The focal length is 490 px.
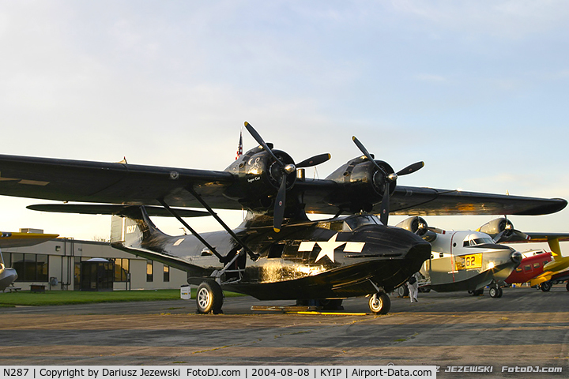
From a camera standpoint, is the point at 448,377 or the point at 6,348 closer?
the point at 448,377

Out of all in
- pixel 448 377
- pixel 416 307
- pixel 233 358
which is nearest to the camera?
pixel 448 377

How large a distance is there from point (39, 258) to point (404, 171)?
34023 mm

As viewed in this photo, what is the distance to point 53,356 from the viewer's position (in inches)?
260

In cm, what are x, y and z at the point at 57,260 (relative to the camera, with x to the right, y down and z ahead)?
(-1922, 605, 4175)

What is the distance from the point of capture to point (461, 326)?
1091 cm

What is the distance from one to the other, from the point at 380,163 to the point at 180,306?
987cm

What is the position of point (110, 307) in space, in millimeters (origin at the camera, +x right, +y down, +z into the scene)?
(-6875, 4661, 19469)

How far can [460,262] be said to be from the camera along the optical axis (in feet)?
79.4

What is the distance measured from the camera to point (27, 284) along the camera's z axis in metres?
38.5

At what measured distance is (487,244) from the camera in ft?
78.1

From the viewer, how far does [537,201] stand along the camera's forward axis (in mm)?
19812

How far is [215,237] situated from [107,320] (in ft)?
18.0

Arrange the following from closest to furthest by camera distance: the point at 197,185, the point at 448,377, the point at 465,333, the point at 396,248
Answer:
the point at 448,377 < the point at 465,333 < the point at 396,248 < the point at 197,185

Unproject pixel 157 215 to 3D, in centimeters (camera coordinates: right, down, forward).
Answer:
(-527, 110, 2048)

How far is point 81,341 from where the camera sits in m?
8.36

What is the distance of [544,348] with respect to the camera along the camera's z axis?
7.35 meters

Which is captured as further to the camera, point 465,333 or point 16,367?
point 465,333

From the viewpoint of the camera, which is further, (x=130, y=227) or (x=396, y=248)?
(x=130, y=227)

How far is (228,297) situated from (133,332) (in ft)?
69.6

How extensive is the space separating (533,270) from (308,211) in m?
20.3

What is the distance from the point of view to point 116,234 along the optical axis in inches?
843

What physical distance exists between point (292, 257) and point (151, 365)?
8.51 meters
